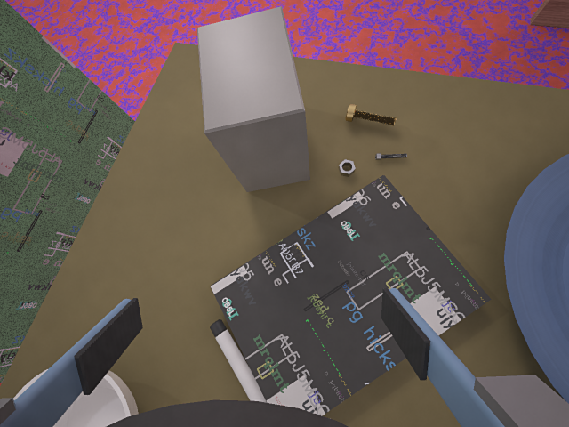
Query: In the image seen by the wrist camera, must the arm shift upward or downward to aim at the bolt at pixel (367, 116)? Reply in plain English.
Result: In image space, the end effector points at the bolt at pixel (367, 116) after moving up.
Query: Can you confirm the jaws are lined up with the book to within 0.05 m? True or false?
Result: false
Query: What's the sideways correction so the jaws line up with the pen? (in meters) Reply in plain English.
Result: Compared with the fingertips, the pen sits off to the side by 0.024 m left.
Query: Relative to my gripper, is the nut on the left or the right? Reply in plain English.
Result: Relative to my fingers, the nut is on my right.
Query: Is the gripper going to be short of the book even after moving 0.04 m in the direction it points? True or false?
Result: true
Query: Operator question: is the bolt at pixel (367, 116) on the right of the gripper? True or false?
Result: true
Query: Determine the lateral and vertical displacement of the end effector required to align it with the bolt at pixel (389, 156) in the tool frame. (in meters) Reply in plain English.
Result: Centering the claw on the bolt at pixel (389, 156) means moving it 0.106 m right and 0.065 m up.
